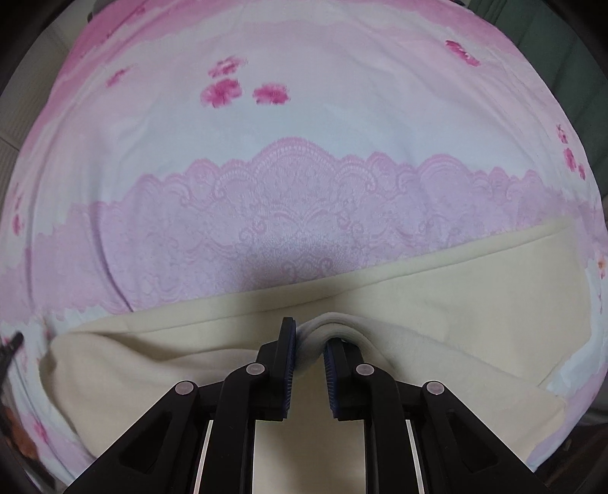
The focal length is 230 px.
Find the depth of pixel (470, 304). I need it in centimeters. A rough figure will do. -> 17 centimeters.
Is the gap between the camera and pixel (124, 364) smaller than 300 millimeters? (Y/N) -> Y.
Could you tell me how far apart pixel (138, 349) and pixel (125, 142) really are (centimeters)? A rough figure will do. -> 22 centimeters.
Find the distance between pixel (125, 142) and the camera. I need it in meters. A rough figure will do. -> 0.18 meters.
